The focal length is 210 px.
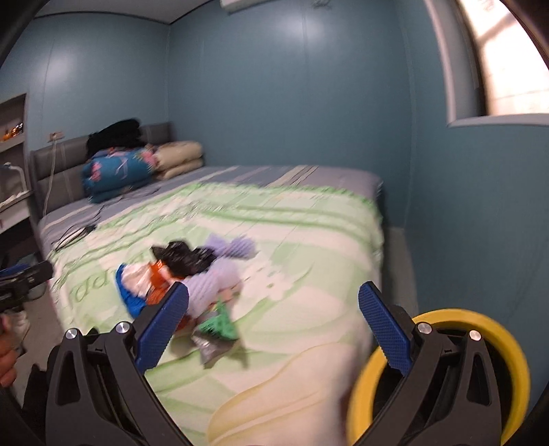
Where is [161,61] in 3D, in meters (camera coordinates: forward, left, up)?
(1.859, 1.487, 2.134)

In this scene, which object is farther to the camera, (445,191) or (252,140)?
(252,140)

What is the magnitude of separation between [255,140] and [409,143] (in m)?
1.364

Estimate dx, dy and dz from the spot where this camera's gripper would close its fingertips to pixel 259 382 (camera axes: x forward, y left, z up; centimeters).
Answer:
(5.8, 1.8, -14.2)

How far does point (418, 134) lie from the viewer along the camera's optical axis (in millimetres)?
1155

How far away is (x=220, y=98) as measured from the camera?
186.1 centimetres

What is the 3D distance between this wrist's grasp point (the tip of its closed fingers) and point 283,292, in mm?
206

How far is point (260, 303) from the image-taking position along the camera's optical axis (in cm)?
30.2

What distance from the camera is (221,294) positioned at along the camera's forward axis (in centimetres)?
31.4

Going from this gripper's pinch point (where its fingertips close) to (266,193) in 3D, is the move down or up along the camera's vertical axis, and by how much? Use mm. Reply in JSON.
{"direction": "up", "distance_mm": 155}

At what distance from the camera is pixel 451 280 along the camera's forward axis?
0.521 metres

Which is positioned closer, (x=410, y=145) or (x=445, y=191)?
(x=445, y=191)

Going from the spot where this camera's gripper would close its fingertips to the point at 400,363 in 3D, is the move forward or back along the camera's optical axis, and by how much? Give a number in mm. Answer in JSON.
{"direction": "back", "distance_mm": 69}

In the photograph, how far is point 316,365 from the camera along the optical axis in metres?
0.207

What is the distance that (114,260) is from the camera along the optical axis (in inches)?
17.56

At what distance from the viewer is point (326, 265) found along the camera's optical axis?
1.238 ft

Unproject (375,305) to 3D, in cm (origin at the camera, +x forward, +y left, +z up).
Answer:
(9.1, -5.1, -4.1)

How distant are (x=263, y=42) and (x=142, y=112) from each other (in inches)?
63.30

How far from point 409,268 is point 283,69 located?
1840mm

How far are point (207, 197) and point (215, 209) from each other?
7.23 inches

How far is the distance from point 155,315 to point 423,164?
4.831 ft

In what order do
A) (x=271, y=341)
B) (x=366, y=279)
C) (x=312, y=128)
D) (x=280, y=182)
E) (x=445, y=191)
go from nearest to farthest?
1. (x=271, y=341)
2. (x=366, y=279)
3. (x=445, y=191)
4. (x=280, y=182)
5. (x=312, y=128)

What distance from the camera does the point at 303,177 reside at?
131.9 cm

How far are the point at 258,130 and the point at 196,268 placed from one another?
1.781m

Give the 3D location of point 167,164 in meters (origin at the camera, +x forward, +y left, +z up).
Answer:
(1.715, 0.980, 0.541)

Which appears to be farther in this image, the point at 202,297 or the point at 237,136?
the point at 237,136

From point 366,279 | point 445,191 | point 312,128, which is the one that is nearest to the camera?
point 366,279
